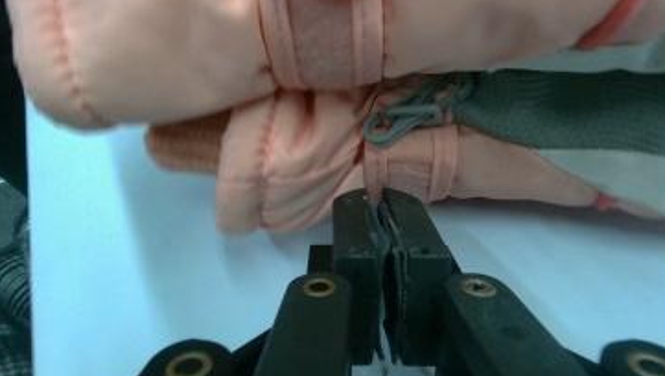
**Find the distance between the grey clip at (411,118) and the camera.**
120 mm

**At what distance from the camera does the point at (443,153) appear?**
122 mm

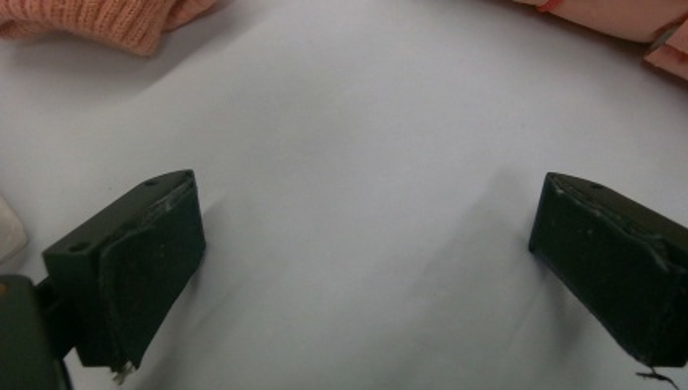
**Find the distance between the point at (313,142) and the camera.**
111 mm

**At what distance from the camera does the knitted cuff at (104,21) appear?**
109 mm

